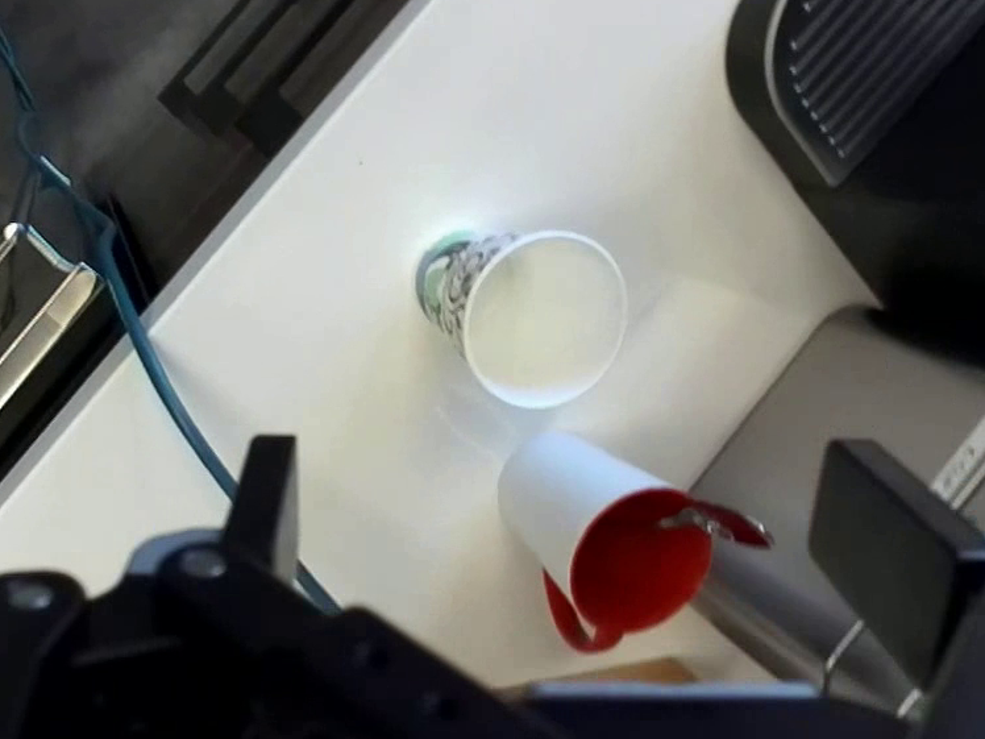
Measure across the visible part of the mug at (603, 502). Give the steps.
True size ≈ 12.6 cm
Edges: (554, 433), (680, 608)
Size in the image = √((680 - 554)² + (608 - 433)²) = 216 px
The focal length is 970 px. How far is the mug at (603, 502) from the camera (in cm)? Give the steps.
Distance = focal length · true size / size in the image = 970 · 12.6 / 216 = 56.6 cm
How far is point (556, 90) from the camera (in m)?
0.55
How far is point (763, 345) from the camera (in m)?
0.66
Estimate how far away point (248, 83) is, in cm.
77.8
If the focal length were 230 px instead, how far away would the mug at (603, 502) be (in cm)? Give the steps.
Distance = focal length · true size / size in the image = 230 · 12.6 / 216 = 13.4 cm
